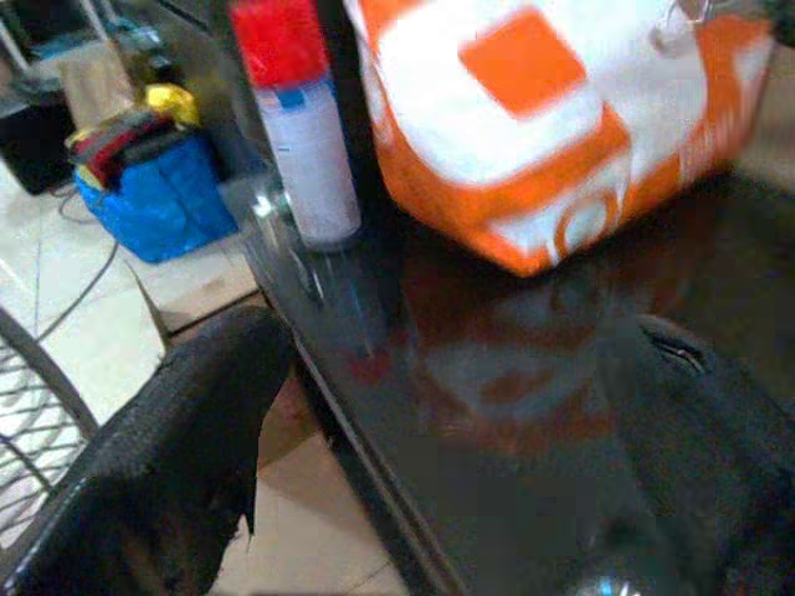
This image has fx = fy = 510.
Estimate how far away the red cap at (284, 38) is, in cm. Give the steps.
Actual span: about 5.6 cm
Edge pixels: (242, 49), (321, 29)
Span in pixels = sqrt((321 - 242)^2 + (49 - 29)^2) = 81 px
Depth = focal length * actual span / span in pixels = 510 * 5.6 / 81 = 35.3 cm
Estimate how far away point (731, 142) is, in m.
0.394
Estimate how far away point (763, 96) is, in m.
0.407
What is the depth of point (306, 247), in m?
0.449
